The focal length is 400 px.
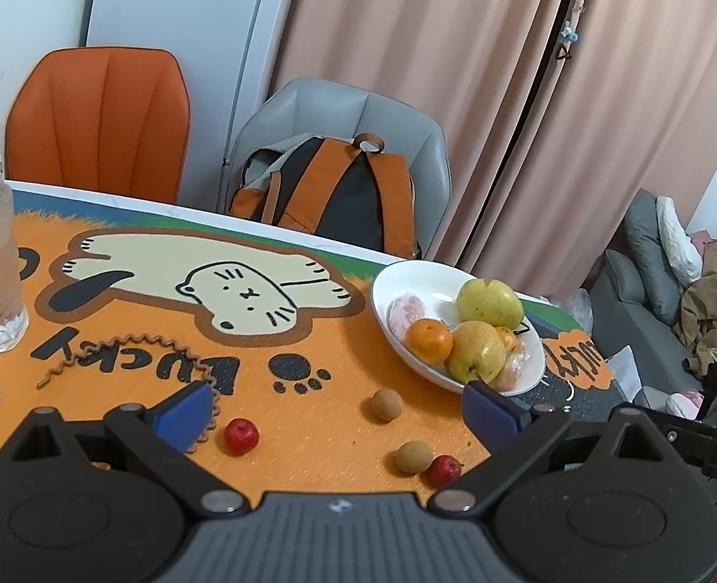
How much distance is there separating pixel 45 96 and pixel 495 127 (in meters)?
1.518

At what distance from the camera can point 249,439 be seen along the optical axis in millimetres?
244

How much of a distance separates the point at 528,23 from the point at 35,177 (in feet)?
5.429

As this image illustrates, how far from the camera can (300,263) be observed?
0.459m

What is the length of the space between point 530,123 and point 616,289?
3.159 feet

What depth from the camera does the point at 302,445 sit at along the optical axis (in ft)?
0.893

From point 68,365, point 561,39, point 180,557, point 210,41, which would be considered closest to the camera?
point 180,557

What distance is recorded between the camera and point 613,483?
0.057m

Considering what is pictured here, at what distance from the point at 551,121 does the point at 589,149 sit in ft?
0.856

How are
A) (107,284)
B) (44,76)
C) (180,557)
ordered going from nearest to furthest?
(180,557)
(107,284)
(44,76)

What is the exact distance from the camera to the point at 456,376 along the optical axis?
0.333m

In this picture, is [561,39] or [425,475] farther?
[561,39]

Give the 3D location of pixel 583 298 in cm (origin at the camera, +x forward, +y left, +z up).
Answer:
(183.8, -117.6, -3.7)

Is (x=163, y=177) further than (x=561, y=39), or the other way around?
(x=561, y=39)

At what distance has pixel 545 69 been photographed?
50.94 inches

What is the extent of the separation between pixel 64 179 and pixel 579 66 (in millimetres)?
1811

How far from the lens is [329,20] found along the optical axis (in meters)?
1.173

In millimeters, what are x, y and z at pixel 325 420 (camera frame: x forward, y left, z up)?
(297, 25, -100)

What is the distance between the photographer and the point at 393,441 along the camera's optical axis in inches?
11.84

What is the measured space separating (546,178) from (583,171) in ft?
0.715

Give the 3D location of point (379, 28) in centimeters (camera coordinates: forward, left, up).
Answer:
(120.2, -8.7, 94.6)

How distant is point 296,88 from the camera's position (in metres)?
0.782

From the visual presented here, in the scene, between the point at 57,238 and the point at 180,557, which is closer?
the point at 180,557
